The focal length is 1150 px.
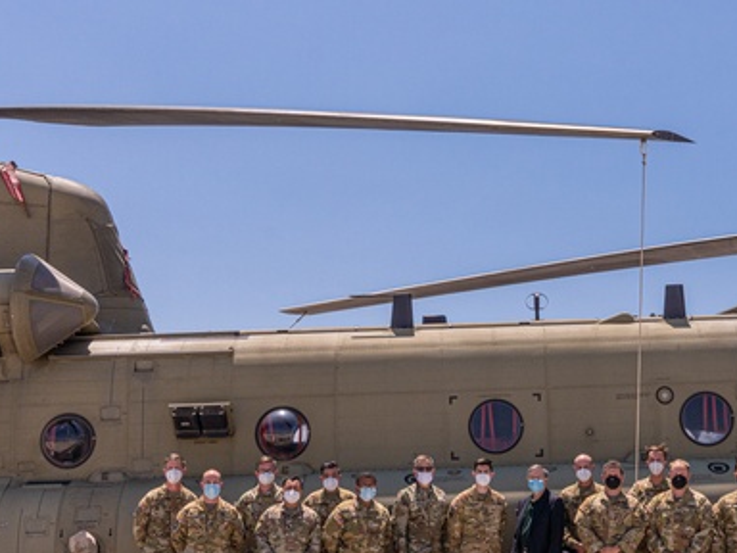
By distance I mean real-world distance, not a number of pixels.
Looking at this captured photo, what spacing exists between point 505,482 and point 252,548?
8.42 feet

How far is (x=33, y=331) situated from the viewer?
12.7 m

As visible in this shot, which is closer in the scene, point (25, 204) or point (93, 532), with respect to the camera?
point (93, 532)

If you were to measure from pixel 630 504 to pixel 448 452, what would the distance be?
2.52 metres

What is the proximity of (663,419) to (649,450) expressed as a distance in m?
0.70

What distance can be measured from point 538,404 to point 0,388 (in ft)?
19.0

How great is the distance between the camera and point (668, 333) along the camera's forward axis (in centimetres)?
1209

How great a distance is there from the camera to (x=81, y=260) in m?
14.3

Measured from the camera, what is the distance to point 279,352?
12.6 meters

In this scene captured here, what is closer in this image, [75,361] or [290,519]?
[290,519]

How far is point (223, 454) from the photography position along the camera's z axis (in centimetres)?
1232

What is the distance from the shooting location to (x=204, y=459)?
485 inches

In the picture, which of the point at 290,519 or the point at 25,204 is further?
the point at 25,204

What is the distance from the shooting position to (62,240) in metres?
14.2

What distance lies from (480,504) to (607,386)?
2.27 m

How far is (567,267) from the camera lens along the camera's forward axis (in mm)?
13035

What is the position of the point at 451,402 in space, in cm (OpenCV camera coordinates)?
(89, 133, 1202)

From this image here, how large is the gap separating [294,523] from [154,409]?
9.17ft

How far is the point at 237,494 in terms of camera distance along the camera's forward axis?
1190 centimetres

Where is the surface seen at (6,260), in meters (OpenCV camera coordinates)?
(-4.15, -0.17, 13.90)

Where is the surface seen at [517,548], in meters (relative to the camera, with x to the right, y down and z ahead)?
(1.37, 2.50, 10.38)
